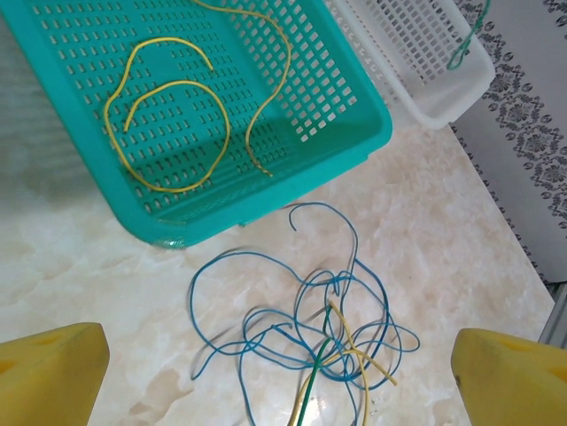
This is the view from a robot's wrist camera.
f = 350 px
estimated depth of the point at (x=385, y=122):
321 millimetres
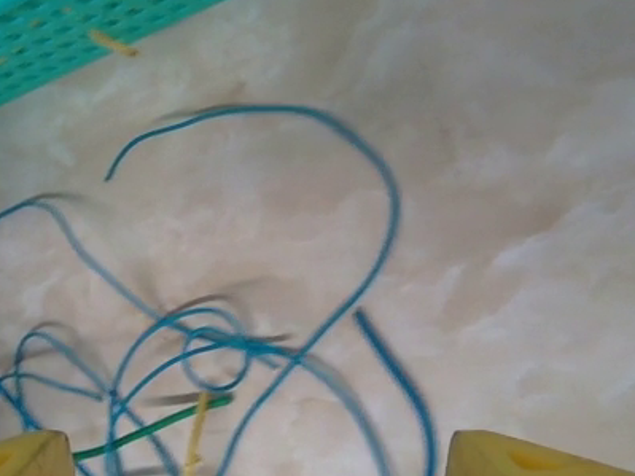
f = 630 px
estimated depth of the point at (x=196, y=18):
244 millimetres
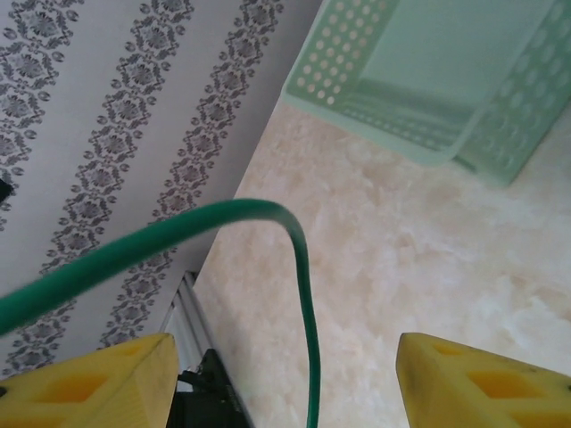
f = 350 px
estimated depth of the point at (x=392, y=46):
390 millimetres
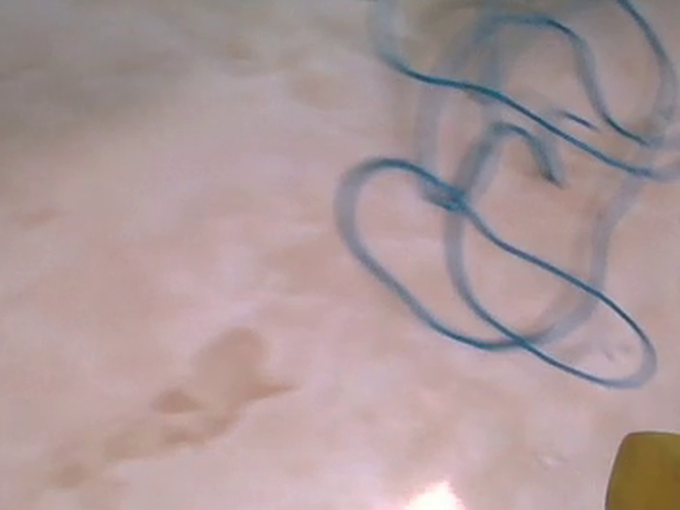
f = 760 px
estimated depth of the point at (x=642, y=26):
339 millimetres
